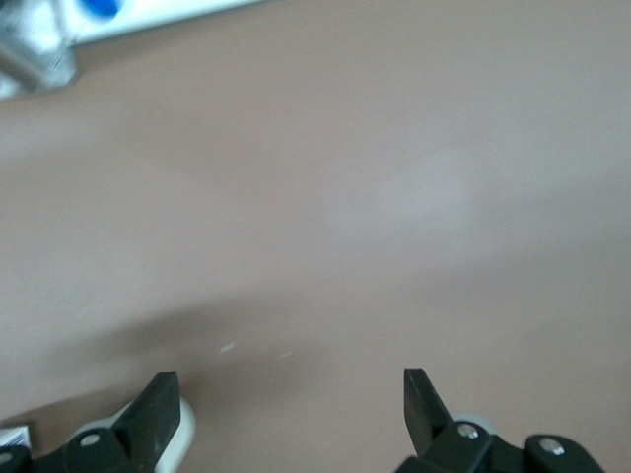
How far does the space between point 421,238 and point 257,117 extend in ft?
0.75

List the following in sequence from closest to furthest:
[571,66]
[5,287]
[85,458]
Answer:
[85,458], [5,287], [571,66]

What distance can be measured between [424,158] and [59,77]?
0.41 meters

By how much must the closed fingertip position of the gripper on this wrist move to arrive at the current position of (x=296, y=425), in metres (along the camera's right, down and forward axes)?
(-0.013, 0.146, 0.253)

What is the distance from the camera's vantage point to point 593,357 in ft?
1.41

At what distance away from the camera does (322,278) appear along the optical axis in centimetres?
42.3

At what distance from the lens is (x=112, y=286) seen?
0.41 metres

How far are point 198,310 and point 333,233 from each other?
0.17 m

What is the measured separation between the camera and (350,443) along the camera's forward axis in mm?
418

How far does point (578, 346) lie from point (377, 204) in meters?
0.28

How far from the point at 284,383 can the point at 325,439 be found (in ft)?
0.25

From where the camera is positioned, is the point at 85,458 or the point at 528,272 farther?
the point at 528,272

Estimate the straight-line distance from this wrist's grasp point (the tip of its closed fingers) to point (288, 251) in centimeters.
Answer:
26.4

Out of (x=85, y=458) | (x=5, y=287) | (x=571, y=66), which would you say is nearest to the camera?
(x=85, y=458)

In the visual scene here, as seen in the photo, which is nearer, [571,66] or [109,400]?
[109,400]

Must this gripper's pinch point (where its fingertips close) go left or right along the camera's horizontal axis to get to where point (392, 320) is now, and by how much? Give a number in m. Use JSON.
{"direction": "right", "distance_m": 0.094}

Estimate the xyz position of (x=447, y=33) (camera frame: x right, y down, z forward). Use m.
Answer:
(0.149, -0.235, 0.436)

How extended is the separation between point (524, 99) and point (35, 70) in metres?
0.54

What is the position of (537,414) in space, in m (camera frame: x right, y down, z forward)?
(0.247, 0.199, 0.425)

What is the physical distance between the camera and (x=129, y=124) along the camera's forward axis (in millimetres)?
419

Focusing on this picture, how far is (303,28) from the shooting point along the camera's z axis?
16.97 inches

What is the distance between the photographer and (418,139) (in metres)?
0.43

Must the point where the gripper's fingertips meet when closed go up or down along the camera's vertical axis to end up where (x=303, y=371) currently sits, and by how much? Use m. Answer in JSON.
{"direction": "down", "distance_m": 0.088}

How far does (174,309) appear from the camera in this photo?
1.360 ft

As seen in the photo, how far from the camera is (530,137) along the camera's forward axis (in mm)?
436

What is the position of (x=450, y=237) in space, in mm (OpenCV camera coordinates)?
(149, 0, 429)
